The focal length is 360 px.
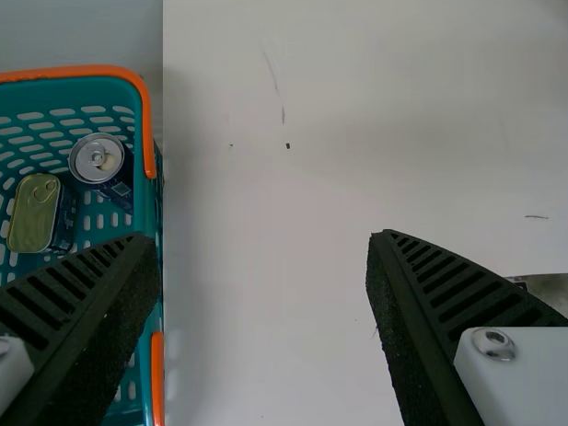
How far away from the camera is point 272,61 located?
1.293ft

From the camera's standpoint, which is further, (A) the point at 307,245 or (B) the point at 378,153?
(B) the point at 378,153

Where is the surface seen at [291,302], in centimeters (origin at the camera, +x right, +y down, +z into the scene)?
(0.7, 8.1, 32.8)

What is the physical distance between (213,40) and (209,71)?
41 millimetres

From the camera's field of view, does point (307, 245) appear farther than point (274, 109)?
No

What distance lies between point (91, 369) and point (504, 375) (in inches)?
3.17

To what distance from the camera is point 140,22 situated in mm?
465

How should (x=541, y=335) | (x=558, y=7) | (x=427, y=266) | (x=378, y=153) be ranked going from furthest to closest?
(x=558, y=7) > (x=378, y=153) > (x=427, y=266) > (x=541, y=335)

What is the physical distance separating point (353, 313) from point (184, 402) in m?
0.166

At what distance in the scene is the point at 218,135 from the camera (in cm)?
37.1

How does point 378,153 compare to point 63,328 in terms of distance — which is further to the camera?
point 378,153

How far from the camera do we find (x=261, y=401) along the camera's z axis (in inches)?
12.11

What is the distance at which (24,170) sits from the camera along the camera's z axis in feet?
1.493

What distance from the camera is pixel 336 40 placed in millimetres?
401

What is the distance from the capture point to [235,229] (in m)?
0.346

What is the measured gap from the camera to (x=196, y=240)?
34.4 cm

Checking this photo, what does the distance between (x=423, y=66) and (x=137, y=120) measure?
12.04 inches

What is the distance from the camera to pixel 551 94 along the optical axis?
0.385 m

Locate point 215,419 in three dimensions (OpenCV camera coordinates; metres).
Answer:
(-0.058, 0.174, 0.304)

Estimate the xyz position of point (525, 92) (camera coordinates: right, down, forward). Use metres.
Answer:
(0.264, -0.132, 0.385)

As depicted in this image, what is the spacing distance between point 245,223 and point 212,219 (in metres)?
0.032

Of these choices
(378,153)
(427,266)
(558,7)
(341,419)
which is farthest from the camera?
(558,7)

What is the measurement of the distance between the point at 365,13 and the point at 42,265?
1.632 feet
